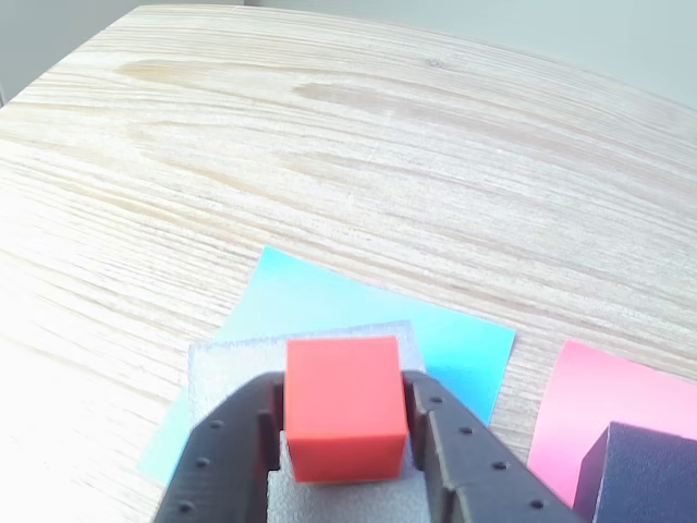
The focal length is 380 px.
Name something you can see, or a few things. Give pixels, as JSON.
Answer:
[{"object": "red cube", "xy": [342, 406]}, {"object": "largest grey block", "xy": [234, 361]}]

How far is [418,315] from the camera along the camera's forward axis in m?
0.24
